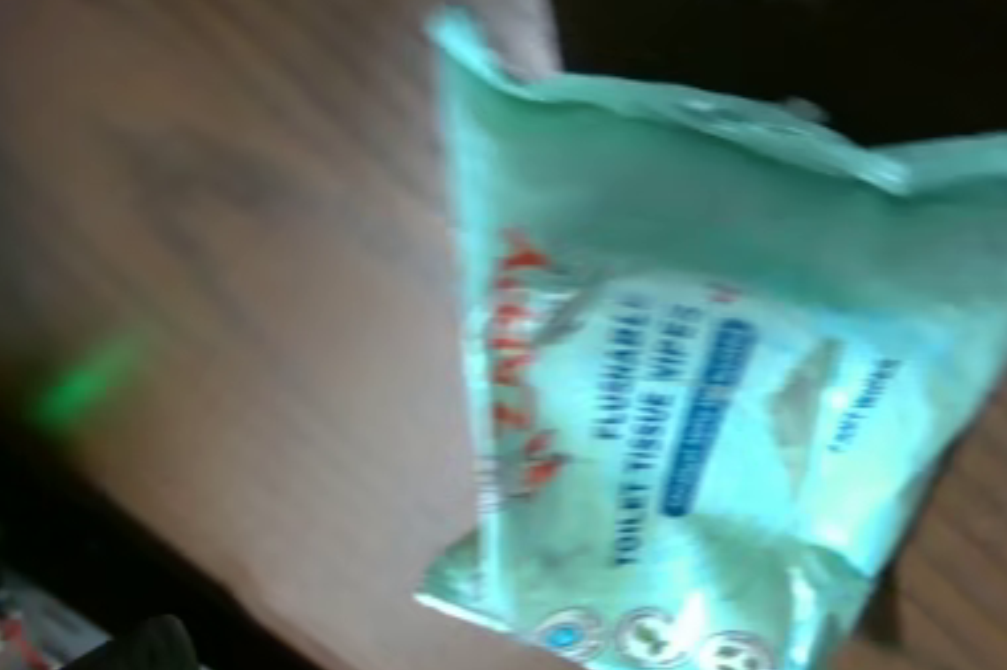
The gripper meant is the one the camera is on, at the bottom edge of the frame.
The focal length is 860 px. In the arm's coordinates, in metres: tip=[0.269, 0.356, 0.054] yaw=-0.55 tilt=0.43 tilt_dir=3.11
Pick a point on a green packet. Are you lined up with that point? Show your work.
Green packet: at (759, 289)
Going straight down, the gripper lands at: (696, 467)
Gap right in the picture ≈ 0.005 m
Gap up in the picture ≈ 0.029 m
Picture right, in the arm's axes = (cos(yaw), sin(yaw)) = (cos(-0.55), sin(-0.55)) = (0.853, -0.523)
Picture up, in the arm's axes = (-sin(yaw), cos(yaw)) = (0.523, 0.853)
Move = gap right × picture right + gap up × picture up = 0.005 × (0.853, -0.523) + 0.029 × (0.523, 0.853) = (0.019, 0.022) m
Goal = tip + move = (0.269, 0.356) + (0.019, 0.022) = (0.288, 0.378) m
Length of the move = √(0.019² + 0.022²) = 0.029 m
Lined up (within 0.02 m)? 0.029 ≥ 0.02, so no
